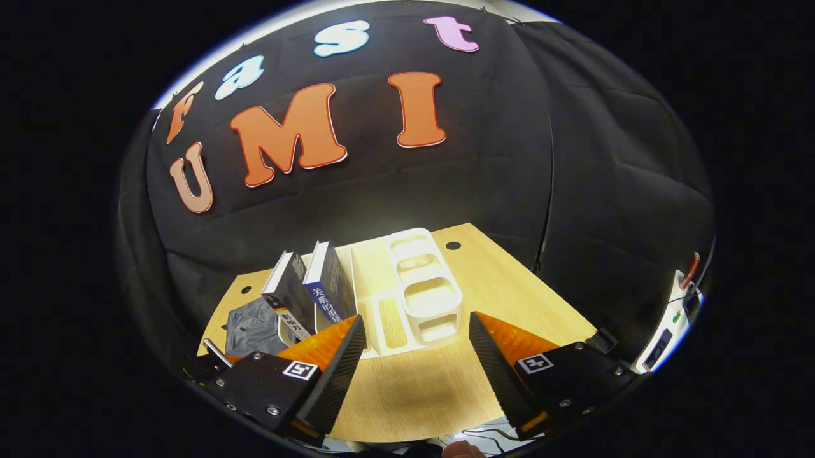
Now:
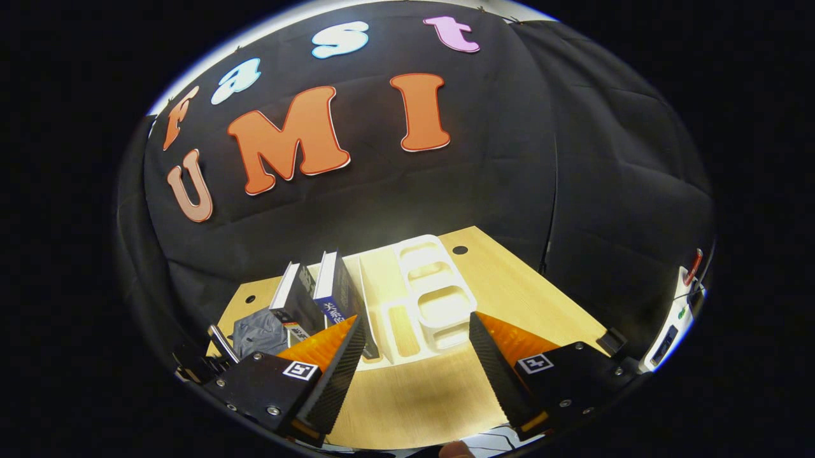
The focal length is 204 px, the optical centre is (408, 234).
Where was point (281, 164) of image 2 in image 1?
[281, 157]
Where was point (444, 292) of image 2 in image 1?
[431, 284]
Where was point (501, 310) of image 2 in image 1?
[491, 306]
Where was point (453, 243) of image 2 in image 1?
[446, 239]
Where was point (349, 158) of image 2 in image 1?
[346, 152]
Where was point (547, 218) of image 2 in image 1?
[542, 217]
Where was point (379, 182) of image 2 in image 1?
[374, 177]
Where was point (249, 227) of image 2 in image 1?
[247, 219]
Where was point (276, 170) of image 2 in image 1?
[275, 163]
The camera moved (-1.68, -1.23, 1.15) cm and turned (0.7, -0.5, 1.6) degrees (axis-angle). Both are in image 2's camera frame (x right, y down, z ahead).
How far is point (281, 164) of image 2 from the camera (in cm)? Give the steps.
Same point in image 1: (281, 157)
Lens distortion: too large to triangulate
Depth ≈ 50.2 cm
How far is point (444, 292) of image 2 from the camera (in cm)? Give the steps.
Same point in image 1: (431, 284)
Lens distortion: too large to triangulate
Depth ≈ 35.1 cm
